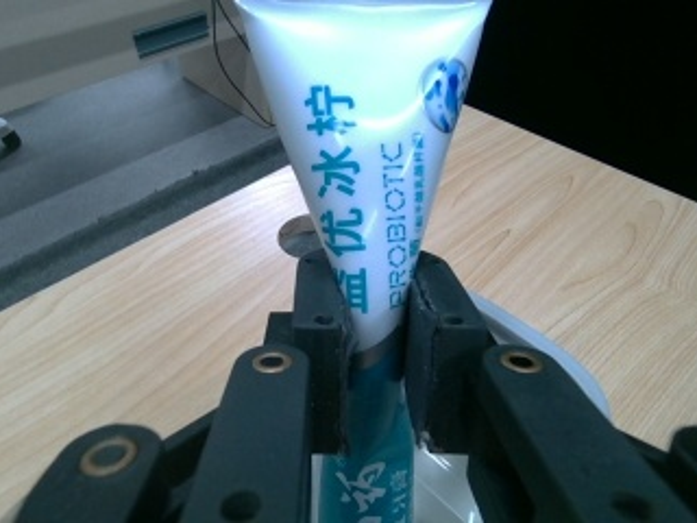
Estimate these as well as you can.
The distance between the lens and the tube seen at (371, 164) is 7.5cm.
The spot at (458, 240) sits 35.0cm from the camera.
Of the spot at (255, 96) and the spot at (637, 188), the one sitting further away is the spot at (255, 96).
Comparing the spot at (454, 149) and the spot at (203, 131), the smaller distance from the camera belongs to the spot at (454, 149).
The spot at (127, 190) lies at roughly 132.6cm from the camera.
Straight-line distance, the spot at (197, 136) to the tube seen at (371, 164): 158.4cm.
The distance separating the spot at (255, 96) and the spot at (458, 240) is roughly 131.7cm.
